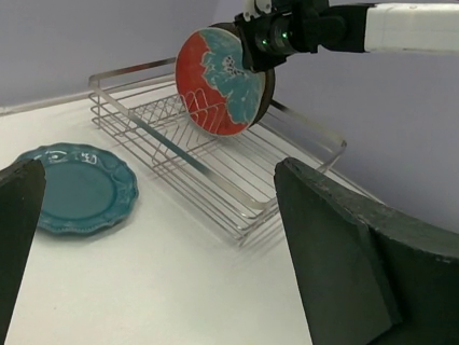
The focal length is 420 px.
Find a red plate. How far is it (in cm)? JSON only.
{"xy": [221, 81], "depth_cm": 82.1}
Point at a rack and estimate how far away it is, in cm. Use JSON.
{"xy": [259, 166], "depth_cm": 83.1}
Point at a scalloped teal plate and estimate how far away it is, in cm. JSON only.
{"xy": [75, 190], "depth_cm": 65.4}
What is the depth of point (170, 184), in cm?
72.6
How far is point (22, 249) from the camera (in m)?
0.130
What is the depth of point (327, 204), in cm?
10.2
